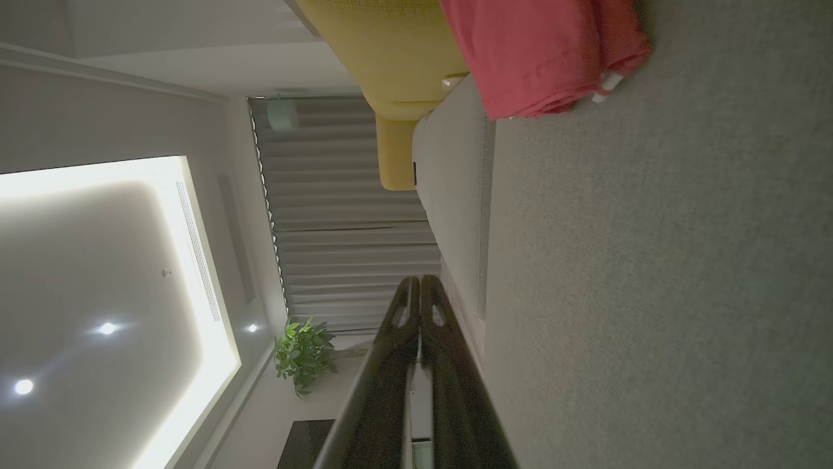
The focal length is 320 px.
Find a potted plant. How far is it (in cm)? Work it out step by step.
Position in the image: (302, 347)
Edge pixels: (285, 328), (321, 373)
Size in the image = sqrt((321 - 285)^2 + (373 - 328)^2) = 58 px
Physical size: about 66.2 cm
Distance = focal length * physical size / size in the image = 320 * 66.2 / 58 = 365.2 cm
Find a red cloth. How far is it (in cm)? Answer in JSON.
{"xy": [542, 46], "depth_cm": 15.9}
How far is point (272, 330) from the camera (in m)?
4.346
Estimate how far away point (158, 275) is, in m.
2.403
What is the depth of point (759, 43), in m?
0.095
